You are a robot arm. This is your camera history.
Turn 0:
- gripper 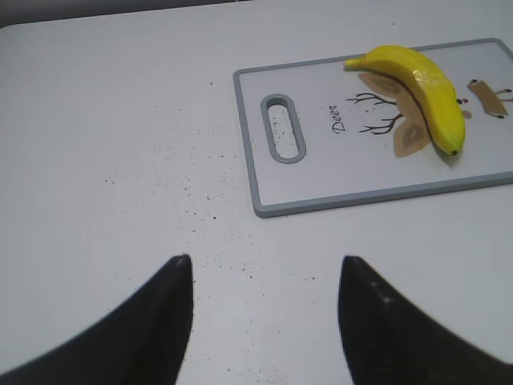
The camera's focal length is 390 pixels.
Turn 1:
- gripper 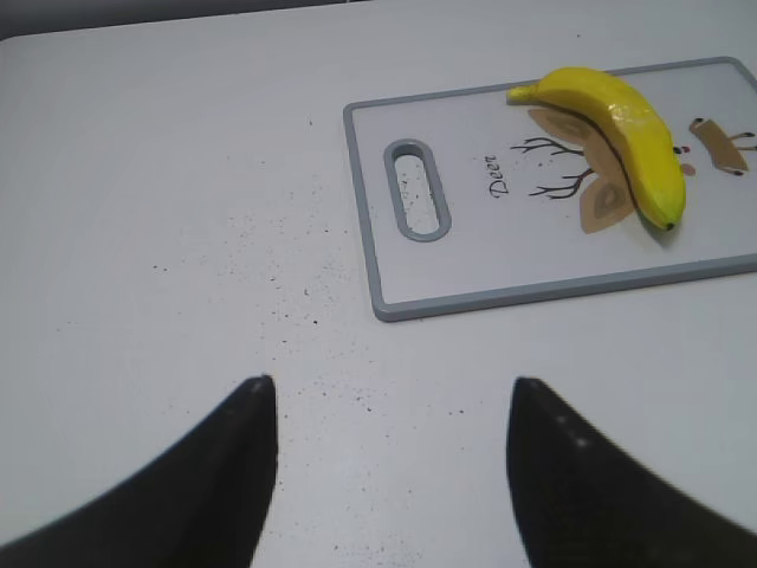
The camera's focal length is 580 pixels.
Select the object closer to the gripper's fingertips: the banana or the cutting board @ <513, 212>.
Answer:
the cutting board
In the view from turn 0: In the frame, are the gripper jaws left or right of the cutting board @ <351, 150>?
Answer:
left
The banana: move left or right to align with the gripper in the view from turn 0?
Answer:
left
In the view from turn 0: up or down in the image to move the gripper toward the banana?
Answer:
up
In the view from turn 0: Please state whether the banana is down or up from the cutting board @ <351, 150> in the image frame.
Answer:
up
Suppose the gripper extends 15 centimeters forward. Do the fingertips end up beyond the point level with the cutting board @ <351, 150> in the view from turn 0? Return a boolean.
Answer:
false
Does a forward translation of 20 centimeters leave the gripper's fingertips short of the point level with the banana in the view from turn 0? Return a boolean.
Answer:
true
